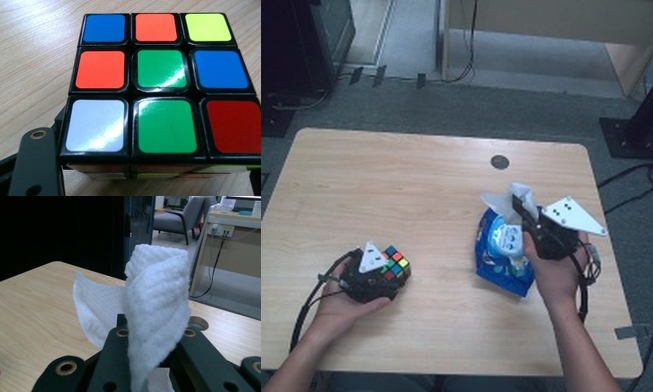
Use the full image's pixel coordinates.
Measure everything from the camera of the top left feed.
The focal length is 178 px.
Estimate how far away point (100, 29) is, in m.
0.069
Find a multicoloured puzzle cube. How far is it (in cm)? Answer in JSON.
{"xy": [160, 82], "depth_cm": 5.8}
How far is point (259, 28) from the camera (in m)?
0.146
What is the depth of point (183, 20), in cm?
7.0
